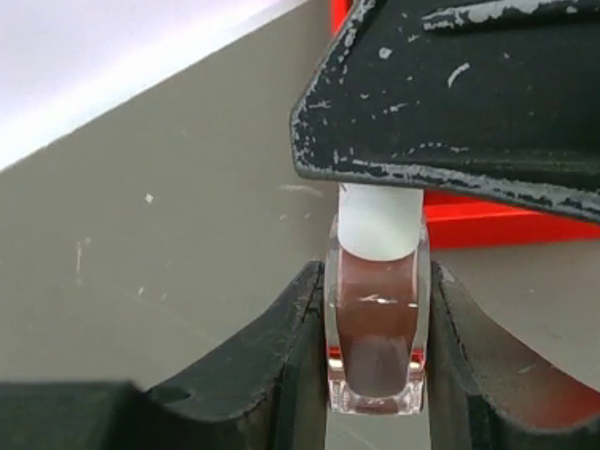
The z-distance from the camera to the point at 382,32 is 92 millimeters.
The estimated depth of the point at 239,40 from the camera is 670 millimeters.
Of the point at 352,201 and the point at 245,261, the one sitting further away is the point at 245,261.
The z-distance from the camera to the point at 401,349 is 117 millimeters.
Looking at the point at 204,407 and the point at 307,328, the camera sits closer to the point at 204,407.
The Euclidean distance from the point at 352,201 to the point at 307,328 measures 25 millimeters.
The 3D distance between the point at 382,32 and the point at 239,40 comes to 607 millimeters.
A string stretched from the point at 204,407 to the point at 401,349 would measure 54 millimeters.
